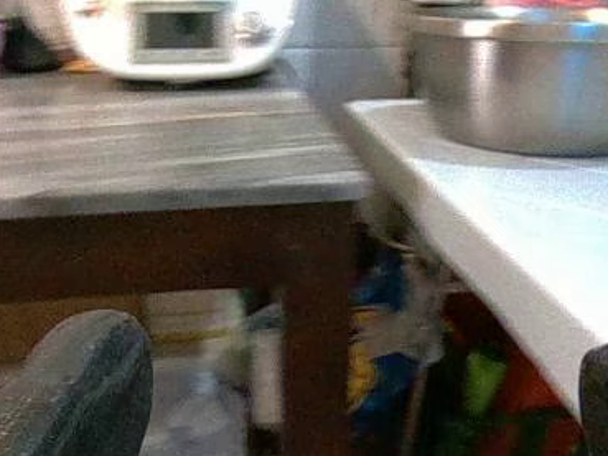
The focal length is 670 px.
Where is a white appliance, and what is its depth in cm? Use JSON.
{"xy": [216, 23], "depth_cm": 79.5}
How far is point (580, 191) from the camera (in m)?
0.464
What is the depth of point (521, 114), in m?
0.534
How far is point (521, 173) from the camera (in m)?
0.508
